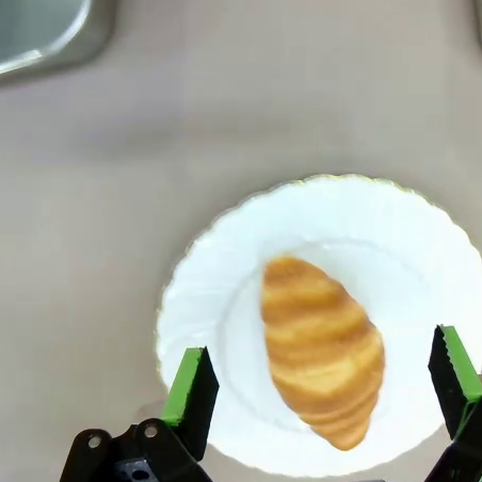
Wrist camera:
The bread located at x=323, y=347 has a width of 6.8 cm.
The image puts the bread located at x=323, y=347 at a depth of 20.5 cm.
